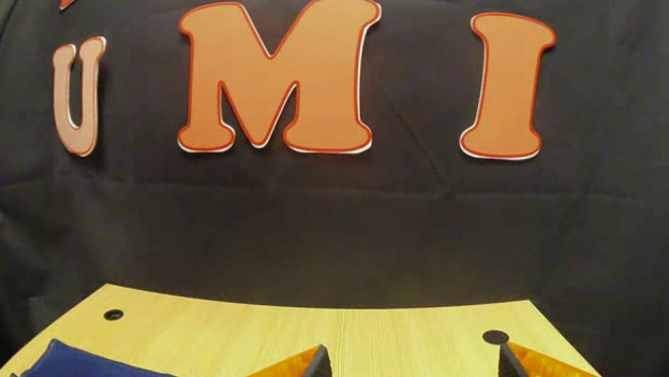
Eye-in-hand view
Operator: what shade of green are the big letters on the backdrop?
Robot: they're not green, they're orange-brown with a reddish outline.
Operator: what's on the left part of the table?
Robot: a dark blue fabric-like item
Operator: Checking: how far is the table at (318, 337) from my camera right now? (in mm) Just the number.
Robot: 545
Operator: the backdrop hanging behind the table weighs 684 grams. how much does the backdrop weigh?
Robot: the backdrop weighs 684 grams.
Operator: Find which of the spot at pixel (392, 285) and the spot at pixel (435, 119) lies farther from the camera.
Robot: spot at pixel (392, 285)
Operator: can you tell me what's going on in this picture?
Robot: a light wooden table stands in front of a black cloth backdrop with big orange-brown letters u, m and i on it. something dark blue that looks like folded fabric is at the lower left, and two gripper fingers with orange parts poke in at the bottom.
